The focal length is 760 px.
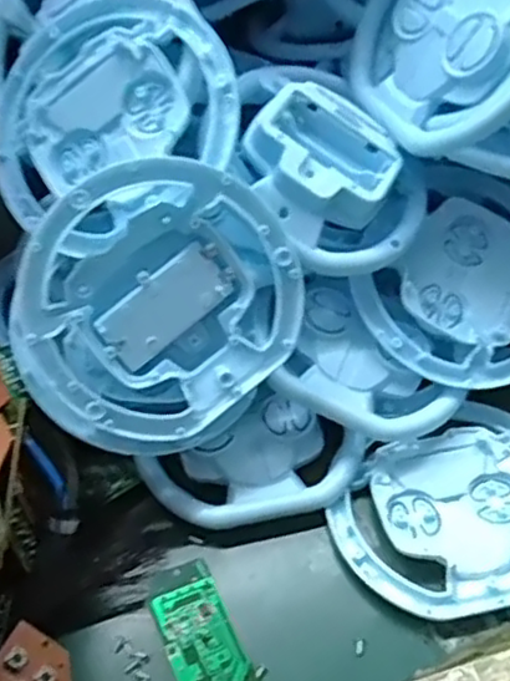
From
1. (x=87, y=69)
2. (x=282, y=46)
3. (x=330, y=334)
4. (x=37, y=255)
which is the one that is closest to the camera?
(x=37, y=255)

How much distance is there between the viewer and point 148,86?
307 millimetres

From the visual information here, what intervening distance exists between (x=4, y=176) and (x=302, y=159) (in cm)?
12.5

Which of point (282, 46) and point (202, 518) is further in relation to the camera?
point (282, 46)

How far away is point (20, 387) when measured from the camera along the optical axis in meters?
0.297

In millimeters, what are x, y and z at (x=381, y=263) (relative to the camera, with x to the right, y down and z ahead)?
(54, -33, 330)

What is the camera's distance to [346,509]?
32.3 centimetres

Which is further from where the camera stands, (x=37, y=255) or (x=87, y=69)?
(x=87, y=69)

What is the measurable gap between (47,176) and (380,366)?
0.162 metres

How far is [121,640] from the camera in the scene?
293mm

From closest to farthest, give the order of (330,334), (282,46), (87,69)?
1. (87,69)
2. (330,334)
3. (282,46)

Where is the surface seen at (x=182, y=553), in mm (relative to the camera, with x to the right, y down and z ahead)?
(-31, 90, 316)

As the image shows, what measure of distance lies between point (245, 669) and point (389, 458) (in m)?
0.108

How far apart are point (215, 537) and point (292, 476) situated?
0.042 meters

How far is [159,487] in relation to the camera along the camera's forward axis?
326 millimetres

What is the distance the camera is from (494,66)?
305 mm

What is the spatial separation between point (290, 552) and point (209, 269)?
0.122 metres

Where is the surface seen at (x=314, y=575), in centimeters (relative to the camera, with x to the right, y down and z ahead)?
(2.4, 9.6, 30.9)

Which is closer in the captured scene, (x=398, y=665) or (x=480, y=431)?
(x=398, y=665)

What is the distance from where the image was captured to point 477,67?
307 mm

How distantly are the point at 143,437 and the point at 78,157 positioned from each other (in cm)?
11.9

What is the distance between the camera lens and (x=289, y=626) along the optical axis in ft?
0.972

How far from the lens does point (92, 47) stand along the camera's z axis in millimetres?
306
